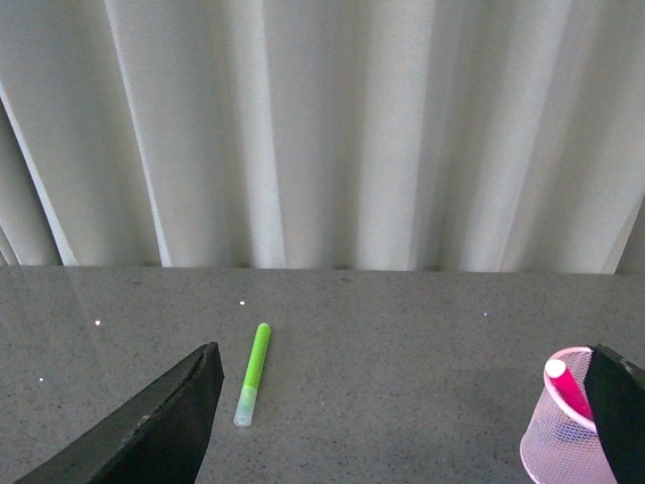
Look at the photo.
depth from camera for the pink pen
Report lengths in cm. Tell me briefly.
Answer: Close to 35 centimeters.
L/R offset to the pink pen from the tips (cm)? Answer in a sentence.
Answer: That's 15 centimeters right.
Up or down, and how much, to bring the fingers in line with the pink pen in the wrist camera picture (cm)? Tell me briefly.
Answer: Just 19 centimeters down.
